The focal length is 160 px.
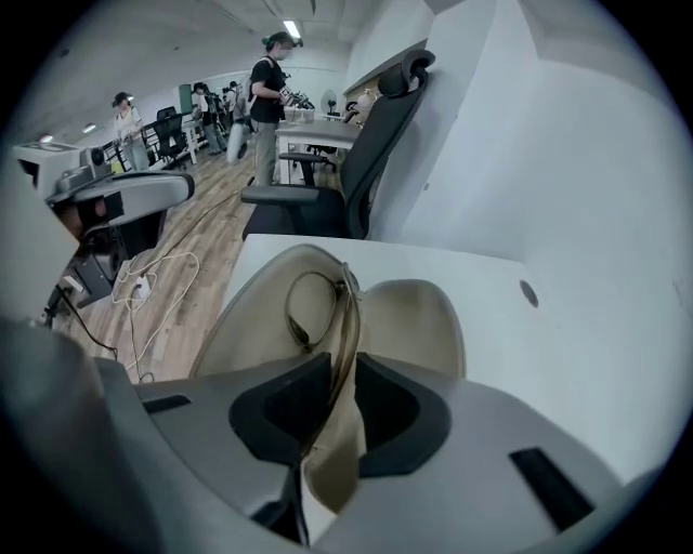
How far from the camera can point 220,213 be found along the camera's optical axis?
4.396ft

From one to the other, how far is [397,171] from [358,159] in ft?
0.59

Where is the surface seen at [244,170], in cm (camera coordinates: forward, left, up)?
(200.7, 156.8, 159.2)

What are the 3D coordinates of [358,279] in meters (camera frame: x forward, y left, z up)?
(0.185, -0.014, -0.006)

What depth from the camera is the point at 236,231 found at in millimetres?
1239

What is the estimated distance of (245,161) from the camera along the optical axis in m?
2.24

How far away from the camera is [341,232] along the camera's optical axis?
2.405 feet

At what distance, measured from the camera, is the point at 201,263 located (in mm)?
978

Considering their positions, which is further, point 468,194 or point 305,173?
point 305,173

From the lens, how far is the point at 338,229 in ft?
2.42

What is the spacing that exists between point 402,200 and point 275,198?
1.525 feet

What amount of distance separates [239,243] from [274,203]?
38.09 inches

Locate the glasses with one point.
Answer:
(312,308)

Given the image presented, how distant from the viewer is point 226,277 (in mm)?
963

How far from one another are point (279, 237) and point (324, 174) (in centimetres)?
248.1

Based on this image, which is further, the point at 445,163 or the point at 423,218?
the point at 423,218

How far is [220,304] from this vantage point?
33.24 inches
